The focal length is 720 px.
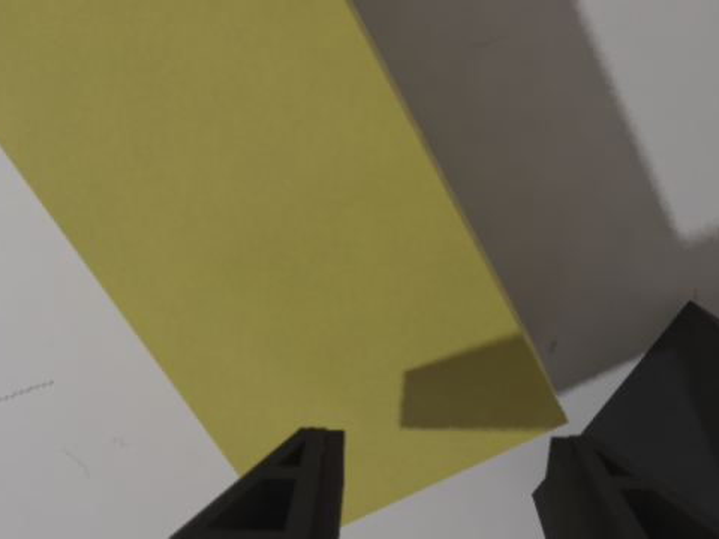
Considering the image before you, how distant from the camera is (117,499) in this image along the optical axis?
0.152 meters

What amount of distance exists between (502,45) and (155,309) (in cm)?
7.0

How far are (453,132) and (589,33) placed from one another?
28 mm

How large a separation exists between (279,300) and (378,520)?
69 millimetres

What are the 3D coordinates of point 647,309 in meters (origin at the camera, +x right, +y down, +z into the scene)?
(0.055, 0.008, 0.134)

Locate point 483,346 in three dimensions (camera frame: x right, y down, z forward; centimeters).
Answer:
(1.8, 1.1, 10.6)

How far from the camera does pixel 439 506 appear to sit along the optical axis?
15.0 cm

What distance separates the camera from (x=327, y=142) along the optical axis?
3.82 inches

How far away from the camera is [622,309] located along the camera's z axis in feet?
0.440

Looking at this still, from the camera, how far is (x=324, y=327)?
0.348 feet

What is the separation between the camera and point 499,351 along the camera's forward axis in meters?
0.106

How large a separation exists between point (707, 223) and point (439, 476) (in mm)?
67

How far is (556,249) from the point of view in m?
0.131

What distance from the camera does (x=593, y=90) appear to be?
12.1 cm

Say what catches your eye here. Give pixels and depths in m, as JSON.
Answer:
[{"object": "block", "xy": [262, 223], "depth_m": 0.101}]

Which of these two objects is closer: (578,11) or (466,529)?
(578,11)

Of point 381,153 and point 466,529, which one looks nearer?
point 381,153
